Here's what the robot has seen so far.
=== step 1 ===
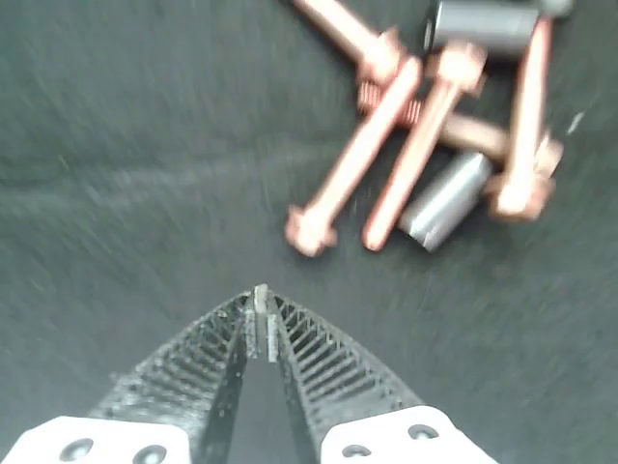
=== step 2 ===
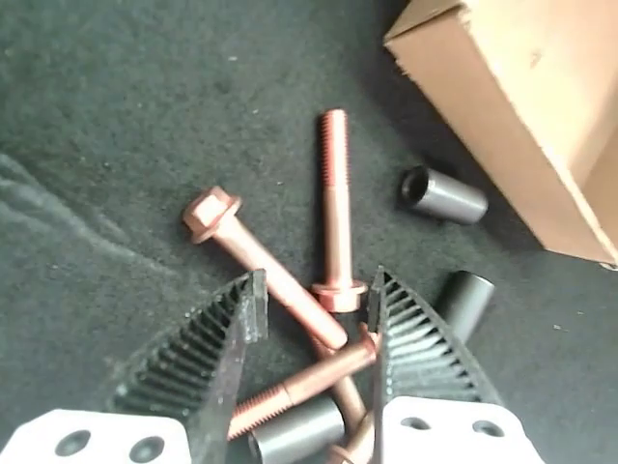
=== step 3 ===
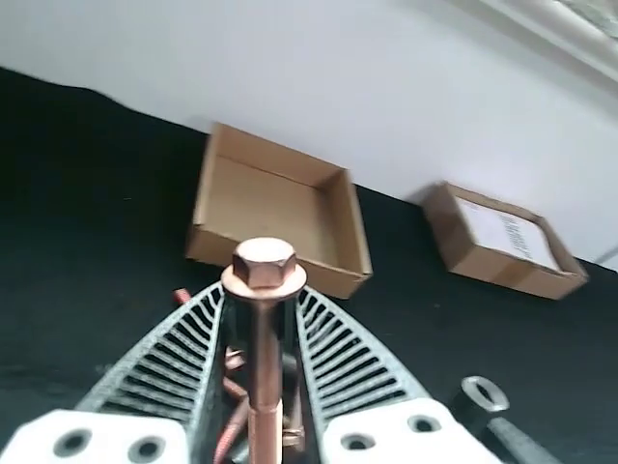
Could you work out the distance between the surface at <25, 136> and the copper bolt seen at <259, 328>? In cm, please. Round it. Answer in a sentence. The copper bolt seen at <259, 328> lies at a distance from the surface at <25, 136> of about 52cm.
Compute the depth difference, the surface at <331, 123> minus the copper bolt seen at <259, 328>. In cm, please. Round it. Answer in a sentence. Compared with the copper bolt seen at <259, 328>, the surface at <331, 123> is farther from the lens by 51cm.
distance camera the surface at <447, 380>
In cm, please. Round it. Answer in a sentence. From the lens, the surface at <447, 380> is about 44cm away.
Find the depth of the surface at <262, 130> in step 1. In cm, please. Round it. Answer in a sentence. The surface at <262, 130> in step 1 has a depth from the camera of 18cm.
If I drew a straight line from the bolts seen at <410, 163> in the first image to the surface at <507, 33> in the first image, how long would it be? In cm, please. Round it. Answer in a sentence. Measured point to point, the bolts seen at <410, 163> in the first image and the surface at <507, 33> in the first image are 6cm apart.
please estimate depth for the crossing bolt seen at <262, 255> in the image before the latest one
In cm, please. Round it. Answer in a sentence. The distance from the camera to the crossing bolt seen at <262, 255> in the image before the latest one is 16cm.
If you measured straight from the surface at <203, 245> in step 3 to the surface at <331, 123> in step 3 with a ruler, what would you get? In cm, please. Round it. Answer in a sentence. A string stretched from the surface at <203, 245> in step 3 to the surface at <331, 123> in step 3 would measure 29cm.
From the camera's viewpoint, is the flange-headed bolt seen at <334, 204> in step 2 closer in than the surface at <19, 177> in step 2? no
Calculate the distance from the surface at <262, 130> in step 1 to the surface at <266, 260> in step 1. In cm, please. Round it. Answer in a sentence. The 3D distance between the surface at <262, 130> in step 1 and the surface at <266, 260> in step 1 comes to 5cm.
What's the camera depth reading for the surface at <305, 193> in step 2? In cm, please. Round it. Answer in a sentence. The range from the camera to the surface at <305, 193> in step 2 is 18cm.
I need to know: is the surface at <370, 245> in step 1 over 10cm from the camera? yes
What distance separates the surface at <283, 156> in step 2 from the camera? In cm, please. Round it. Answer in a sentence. The camera is separated from the surface at <283, 156> in step 2 by 18cm.
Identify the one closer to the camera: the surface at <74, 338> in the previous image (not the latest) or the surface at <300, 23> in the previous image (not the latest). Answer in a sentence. Of the surface at <300, 23> in the previous image (not the latest) and the surface at <74, 338> in the previous image (not the latest), the one nearer the lens is the surface at <74, 338> in the previous image (not the latest).
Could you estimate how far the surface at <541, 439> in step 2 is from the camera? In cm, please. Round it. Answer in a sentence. Seen from the camera, the surface at <541, 439> in step 2 lies at a depth of 22cm.
